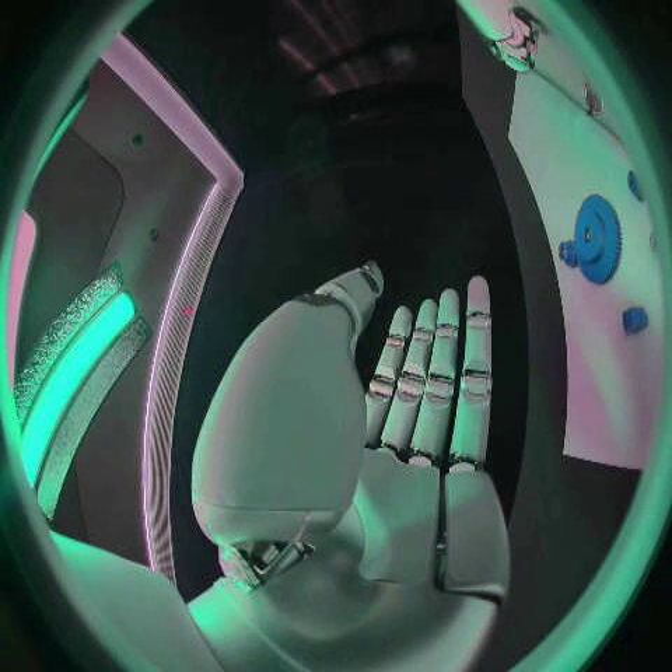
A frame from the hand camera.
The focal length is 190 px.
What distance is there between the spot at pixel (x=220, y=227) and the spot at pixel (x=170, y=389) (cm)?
approx 97.2 cm
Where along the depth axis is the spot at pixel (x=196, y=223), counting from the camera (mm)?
Looks like 1023 mm.
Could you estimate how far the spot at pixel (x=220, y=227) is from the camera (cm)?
Somewhere near 112.9 cm.
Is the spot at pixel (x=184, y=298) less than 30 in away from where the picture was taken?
No
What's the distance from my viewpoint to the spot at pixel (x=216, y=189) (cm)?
107.1 cm.
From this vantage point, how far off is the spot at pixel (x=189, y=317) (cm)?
I'd say 103.4 cm.
